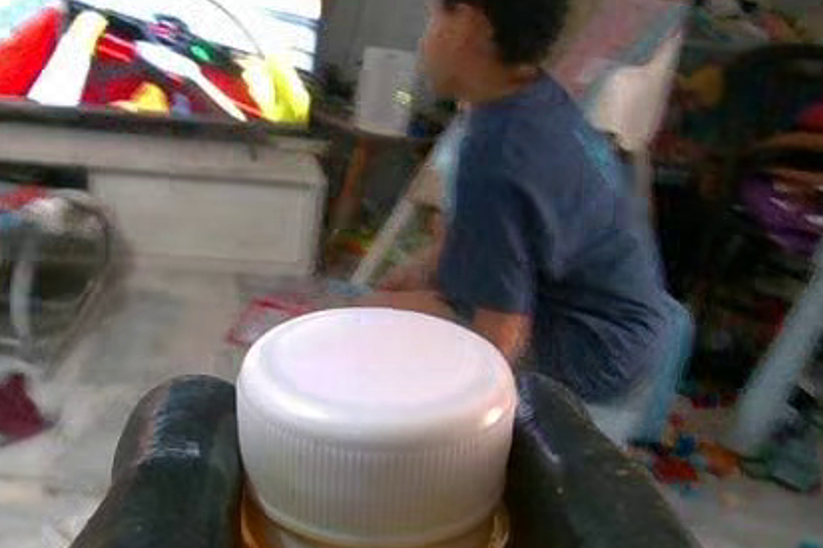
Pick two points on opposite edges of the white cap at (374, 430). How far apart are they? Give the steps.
Physical span ≈ 2.6 cm
Opposite edges: (238, 430), (511, 430)
Span in pixels = 511 - 238 = 273 px
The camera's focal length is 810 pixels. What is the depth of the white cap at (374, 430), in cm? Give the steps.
Depth = focal length * physical span / span in pixels = 810 * 2.6 / 273 = 7.7 cm
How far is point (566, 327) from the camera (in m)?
1.15
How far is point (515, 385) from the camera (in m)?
0.09
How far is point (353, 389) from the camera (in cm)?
7.4
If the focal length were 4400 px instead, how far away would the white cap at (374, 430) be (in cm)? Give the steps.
Depth = focal length * physical span / span in pixels = 4400 * 2.6 / 273 = 41.9 cm
